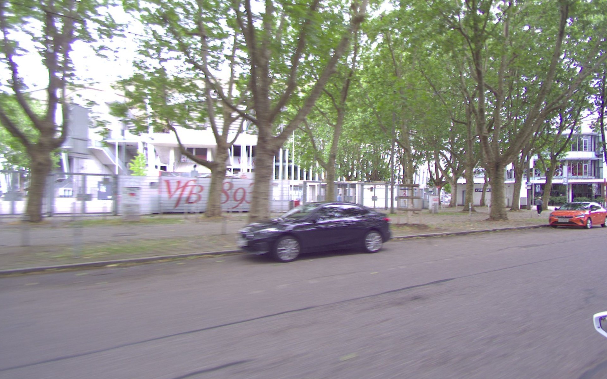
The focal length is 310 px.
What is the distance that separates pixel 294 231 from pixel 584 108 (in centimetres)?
4517

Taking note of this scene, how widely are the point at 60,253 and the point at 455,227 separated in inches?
582

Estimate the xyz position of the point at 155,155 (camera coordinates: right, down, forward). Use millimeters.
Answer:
(-35438, -7739, 75371)

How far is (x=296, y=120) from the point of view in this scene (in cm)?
1146

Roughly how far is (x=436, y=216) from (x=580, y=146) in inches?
2305

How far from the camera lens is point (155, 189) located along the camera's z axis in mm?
21379

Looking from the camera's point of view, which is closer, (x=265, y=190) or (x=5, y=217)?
(x=265, y=190)

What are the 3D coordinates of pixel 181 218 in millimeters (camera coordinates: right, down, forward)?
(-6130, 1400, 15733)

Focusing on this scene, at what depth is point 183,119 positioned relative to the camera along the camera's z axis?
17671 millimetres

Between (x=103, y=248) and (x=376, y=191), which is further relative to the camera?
(x=376, y=191)

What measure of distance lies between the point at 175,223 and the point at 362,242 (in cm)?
905

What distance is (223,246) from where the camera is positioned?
29.7 feet

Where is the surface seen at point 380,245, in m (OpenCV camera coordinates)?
(2.39, 1.67, 9.71)

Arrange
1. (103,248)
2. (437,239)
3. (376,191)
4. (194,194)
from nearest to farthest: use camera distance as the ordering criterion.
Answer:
1. (103,248)
2. (437,239)
3. (194,194)
4. (376,191)

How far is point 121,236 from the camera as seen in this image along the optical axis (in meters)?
10.3

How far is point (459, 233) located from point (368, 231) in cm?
633

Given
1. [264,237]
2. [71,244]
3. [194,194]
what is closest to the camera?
[264,237]

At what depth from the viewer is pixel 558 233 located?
13.0 m

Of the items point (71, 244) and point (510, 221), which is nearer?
point (71, 244)

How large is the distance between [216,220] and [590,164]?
75.2 m

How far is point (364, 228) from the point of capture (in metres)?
8.61

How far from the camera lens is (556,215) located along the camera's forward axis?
17.2 m

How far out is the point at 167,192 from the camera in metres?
21.8
